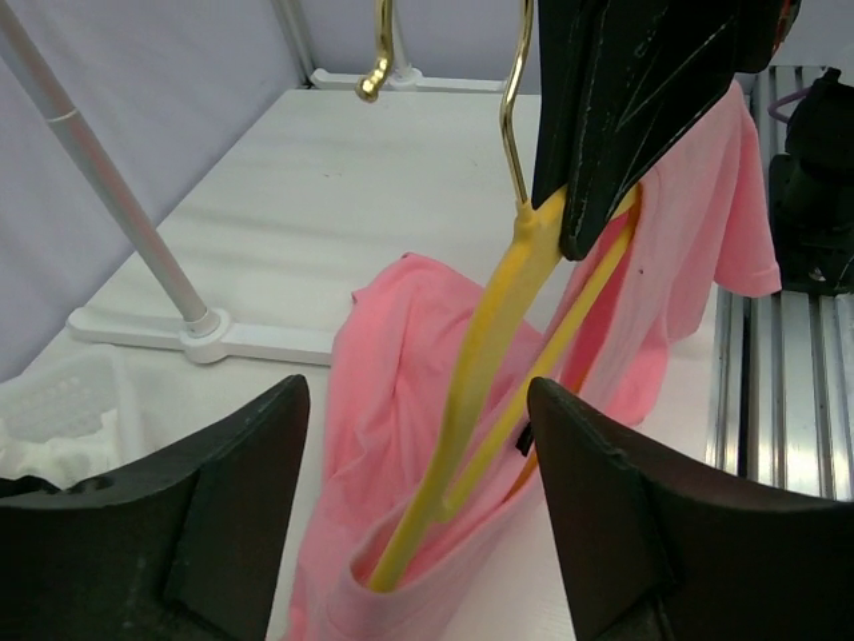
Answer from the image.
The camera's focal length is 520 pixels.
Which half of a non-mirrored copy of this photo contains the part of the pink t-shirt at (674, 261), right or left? right
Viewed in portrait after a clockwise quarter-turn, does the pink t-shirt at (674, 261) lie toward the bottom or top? bottom
